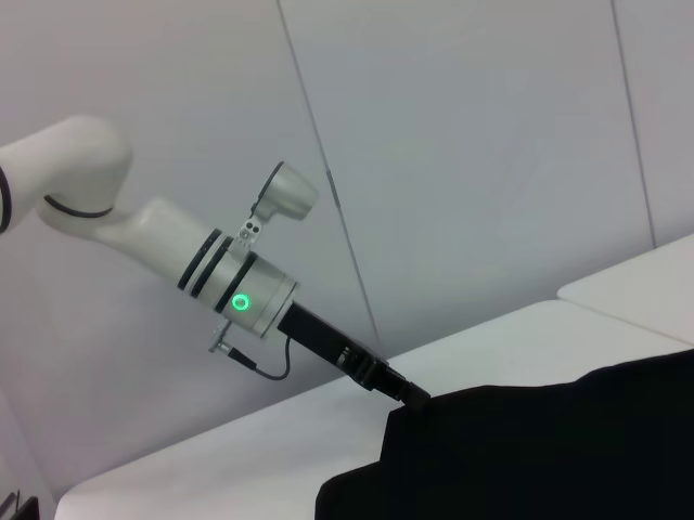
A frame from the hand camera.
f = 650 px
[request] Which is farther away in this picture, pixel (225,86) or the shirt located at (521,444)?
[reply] Pixel (225,86)
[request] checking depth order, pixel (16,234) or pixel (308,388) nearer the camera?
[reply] Pixel (16,234)
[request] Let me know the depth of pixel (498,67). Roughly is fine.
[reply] 79 cm
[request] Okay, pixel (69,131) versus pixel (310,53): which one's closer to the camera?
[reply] Pixel (69,131)
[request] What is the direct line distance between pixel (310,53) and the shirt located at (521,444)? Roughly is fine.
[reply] 47 cm
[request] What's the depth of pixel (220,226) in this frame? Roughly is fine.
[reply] 75 cm
